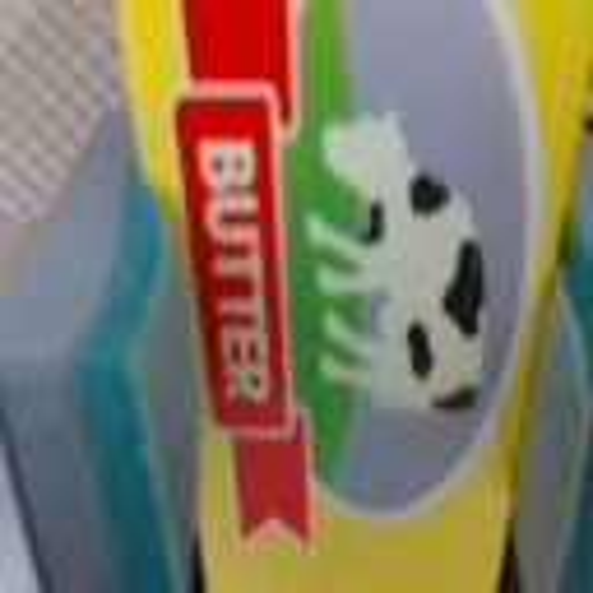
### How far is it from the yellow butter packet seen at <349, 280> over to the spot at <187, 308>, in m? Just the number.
0.019

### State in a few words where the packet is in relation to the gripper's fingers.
Between the two gripper fingers

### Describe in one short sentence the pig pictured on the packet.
The animal pictured on the packet is not a pig but a white cow with black patches.

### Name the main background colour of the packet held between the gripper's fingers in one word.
Yellow

